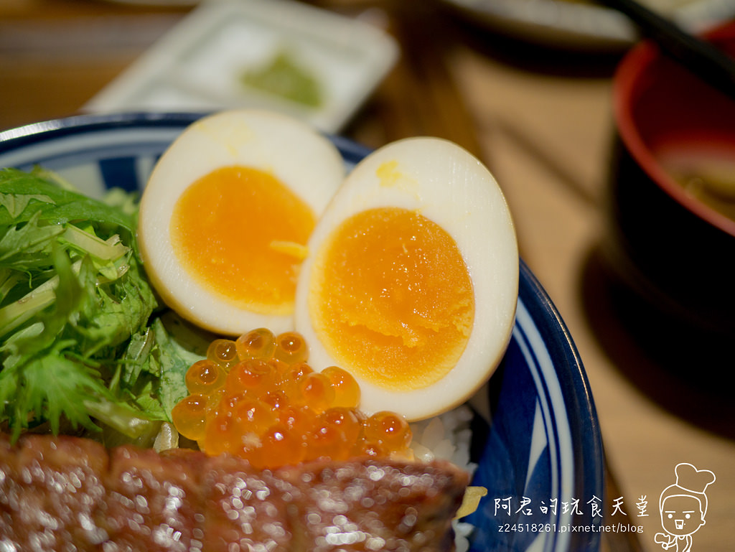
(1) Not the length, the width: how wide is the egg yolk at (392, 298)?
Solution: about 31 millimetres
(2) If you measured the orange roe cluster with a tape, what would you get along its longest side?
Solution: about 41 millimetres
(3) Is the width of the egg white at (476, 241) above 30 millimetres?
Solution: yes
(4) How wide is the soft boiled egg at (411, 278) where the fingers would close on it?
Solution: about 41 millimetres
